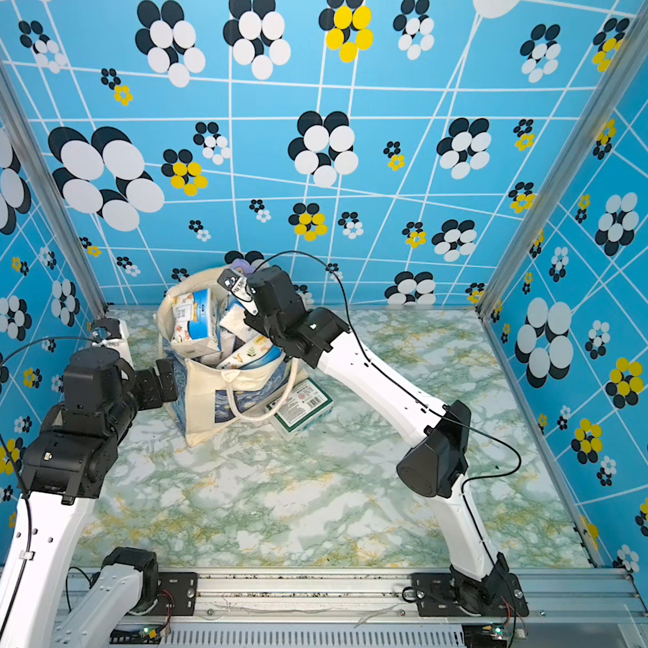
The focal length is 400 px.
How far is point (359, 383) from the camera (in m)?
0.570
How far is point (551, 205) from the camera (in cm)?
95.6
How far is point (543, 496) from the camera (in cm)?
87.5
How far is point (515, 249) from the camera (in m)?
1.070
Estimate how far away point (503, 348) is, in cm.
118.9
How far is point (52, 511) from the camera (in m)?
0.413
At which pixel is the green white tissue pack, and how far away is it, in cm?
(309, 401), 95.4 cm
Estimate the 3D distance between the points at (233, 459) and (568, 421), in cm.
78.1
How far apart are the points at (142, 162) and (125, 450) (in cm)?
66.8
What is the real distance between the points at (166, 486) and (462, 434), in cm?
62.5
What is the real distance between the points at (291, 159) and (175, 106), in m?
0.272
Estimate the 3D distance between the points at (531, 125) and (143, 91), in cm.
82.5
